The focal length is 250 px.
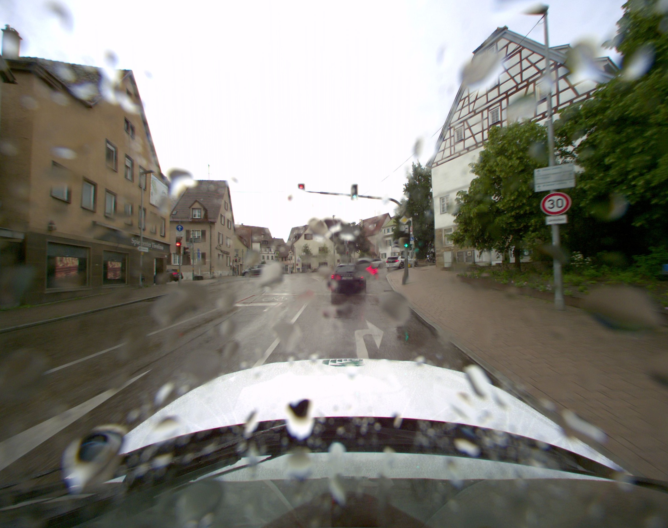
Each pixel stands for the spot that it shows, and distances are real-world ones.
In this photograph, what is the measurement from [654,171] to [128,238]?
23.5 m

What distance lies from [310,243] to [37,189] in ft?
147

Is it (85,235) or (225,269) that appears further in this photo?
(225,269)

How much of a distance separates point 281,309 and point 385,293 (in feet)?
19.1

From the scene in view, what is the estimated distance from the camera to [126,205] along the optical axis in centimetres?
1707

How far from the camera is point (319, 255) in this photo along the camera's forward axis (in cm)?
5504

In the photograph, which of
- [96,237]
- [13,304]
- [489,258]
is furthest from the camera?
[489,258]

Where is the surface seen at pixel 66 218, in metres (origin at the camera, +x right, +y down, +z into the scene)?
(-12.48, -2.09, 12.04)

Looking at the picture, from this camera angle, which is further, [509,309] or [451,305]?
[451,305]

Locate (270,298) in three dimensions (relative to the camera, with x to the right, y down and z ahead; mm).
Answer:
(-2742, 1464, 10969)

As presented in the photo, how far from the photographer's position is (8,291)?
9.65 m

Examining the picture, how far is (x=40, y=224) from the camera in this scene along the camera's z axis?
10.8m

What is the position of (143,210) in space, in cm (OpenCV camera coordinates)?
(-1409, -393, 1900)

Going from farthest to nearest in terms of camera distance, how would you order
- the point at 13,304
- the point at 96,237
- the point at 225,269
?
the point at 225,269 → the point at 96,237 → the point at 13,304

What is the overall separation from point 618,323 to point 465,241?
28.0ft

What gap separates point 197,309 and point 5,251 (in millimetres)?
7558

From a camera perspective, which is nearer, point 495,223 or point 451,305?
point 451,305

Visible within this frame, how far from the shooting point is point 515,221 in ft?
34.9

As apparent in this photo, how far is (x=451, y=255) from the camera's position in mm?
22470

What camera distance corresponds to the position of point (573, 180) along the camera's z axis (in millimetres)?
6431

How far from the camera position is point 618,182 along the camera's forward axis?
7838 millimetres

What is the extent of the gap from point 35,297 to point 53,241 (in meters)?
2.46

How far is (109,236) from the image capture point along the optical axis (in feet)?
49.1
